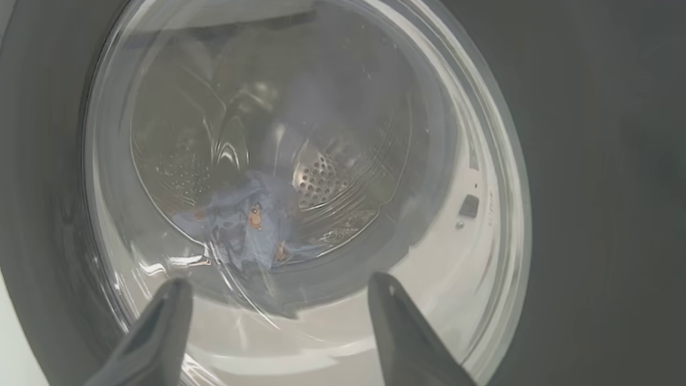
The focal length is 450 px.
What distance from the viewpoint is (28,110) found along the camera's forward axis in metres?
0.285

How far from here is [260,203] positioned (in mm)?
473

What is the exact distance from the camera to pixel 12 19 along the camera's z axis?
25.1 centimetres

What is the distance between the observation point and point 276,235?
0.483 metres

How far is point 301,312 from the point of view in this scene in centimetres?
45.3

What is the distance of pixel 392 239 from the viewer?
0.459 meters

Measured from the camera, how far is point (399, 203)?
0.451 m

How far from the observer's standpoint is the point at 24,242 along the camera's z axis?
309 millimetres
